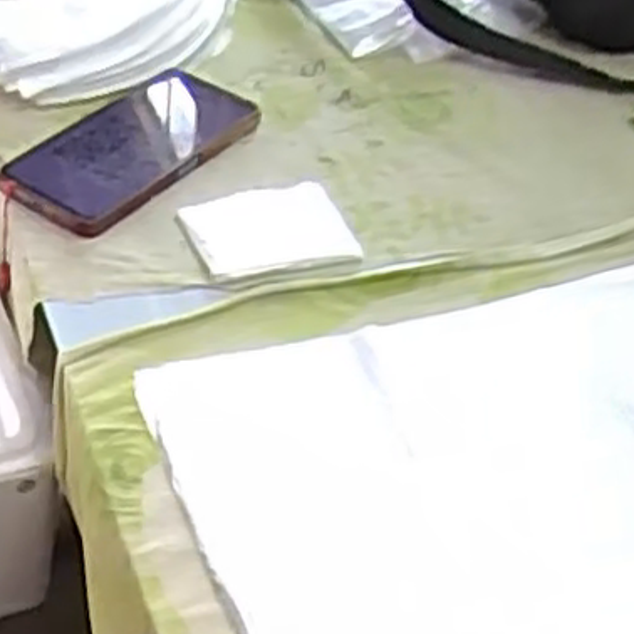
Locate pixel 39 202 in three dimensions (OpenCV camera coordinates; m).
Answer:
(-0.159, -0.066, 0.621)

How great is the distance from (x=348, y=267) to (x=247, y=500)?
0.167 metres

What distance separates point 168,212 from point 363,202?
0.116 metres

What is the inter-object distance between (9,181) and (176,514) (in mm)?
252

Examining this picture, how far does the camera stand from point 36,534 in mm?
617

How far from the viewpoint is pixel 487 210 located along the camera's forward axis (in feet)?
2.159

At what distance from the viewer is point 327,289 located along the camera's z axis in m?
0.592

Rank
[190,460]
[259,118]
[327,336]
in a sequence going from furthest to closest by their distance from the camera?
[259,118] > [327,336] > [190,460]

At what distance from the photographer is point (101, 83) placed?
705 millimetres

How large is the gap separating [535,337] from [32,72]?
1.160ft

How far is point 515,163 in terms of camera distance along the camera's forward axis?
27.33 inches

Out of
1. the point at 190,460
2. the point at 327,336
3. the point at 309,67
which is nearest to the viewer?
the point at 190,460

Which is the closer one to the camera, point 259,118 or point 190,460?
point 190,460

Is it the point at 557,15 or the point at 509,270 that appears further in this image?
the point at 557,15

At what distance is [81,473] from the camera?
0.504m

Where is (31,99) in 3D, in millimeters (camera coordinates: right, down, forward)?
(-184, -140, 700)

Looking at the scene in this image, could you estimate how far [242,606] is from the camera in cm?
44.9

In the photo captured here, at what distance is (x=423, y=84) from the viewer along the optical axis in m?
0.757

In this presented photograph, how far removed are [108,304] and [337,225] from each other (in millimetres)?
141

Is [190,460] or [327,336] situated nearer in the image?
[190,460]

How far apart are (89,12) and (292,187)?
19.2cm

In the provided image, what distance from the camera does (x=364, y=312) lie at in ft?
1.909

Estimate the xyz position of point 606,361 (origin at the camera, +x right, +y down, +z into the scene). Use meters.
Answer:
(0.142, 0.022, 0.566)
